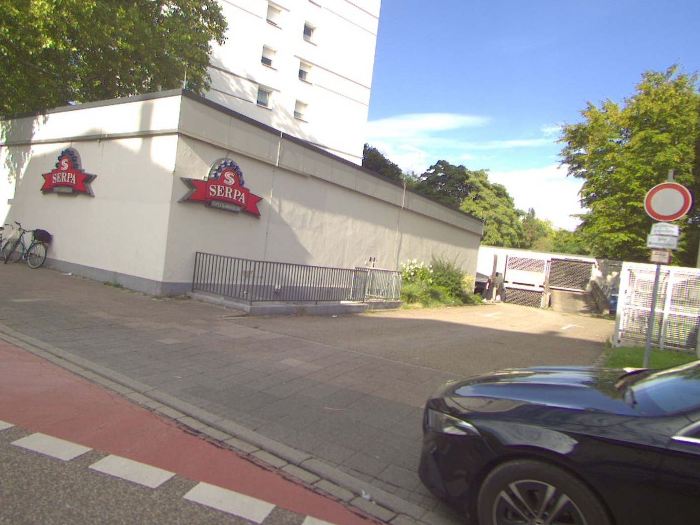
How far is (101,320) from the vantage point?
781 centimetres

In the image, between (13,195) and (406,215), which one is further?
(406,215)

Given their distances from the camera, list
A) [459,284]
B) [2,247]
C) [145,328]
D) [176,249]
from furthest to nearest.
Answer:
[459,284] → [2,247] → [176,249] → [145,328]

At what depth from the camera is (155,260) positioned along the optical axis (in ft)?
35.2

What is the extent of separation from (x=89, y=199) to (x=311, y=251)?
6.42 meters

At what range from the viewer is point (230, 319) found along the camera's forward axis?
935 cm

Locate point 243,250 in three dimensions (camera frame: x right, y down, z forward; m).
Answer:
(-2.79, -0.30, 12.67)

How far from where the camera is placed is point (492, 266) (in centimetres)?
3608

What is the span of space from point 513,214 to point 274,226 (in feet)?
188

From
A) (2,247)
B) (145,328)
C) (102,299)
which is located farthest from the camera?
(2,247)

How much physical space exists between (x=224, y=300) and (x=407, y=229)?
11.9 meters

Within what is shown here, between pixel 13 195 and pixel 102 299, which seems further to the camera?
pixel 13 195

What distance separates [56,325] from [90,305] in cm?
165

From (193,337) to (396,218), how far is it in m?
13.6

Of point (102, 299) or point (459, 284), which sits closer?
point (102, 299)

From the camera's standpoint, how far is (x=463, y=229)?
87.6ft

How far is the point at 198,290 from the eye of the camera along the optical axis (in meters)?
11.5

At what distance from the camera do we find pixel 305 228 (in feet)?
48.8

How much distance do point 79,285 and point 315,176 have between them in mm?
7215

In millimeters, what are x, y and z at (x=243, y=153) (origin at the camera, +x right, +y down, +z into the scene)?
(-2673, -2618, 12123)

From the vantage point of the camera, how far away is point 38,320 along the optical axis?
7.14 meters

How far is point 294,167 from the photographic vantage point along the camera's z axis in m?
13.9

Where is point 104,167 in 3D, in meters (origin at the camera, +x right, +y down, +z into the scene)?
(-6.24, -2.33, 12.05)
